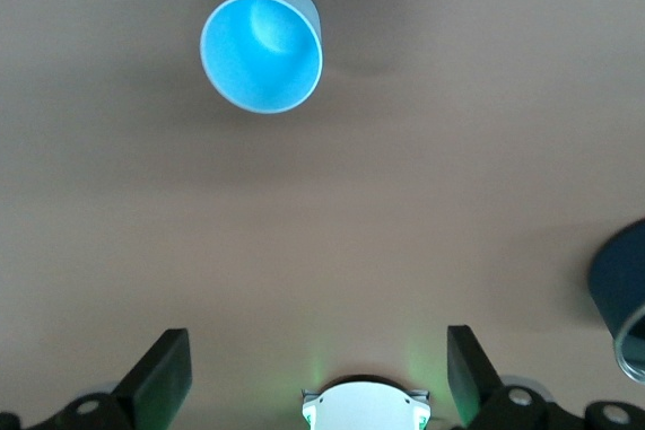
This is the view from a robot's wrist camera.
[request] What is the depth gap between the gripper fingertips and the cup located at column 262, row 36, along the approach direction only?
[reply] It's 19.9 centimetres.
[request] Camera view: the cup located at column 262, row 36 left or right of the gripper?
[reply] Should be left.
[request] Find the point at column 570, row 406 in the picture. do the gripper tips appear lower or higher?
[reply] In the picture, the gripper tips appear higher than the point at column 570, row 406.
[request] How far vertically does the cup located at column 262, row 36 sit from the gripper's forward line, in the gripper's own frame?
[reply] Shift 14.6 centimetres up to line up.
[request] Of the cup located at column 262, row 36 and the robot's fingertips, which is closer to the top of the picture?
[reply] The cup located at column 262, row 36 is nearer the top of the picture than the robot's fingertips.
